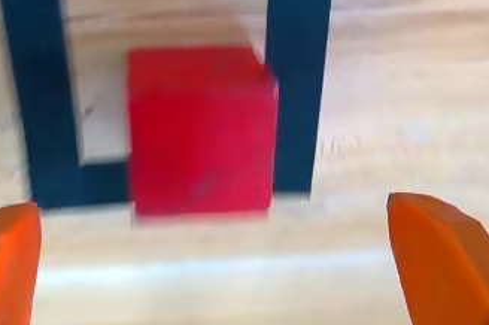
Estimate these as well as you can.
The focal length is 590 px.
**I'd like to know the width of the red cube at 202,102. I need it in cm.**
Roughly 3.9 cm

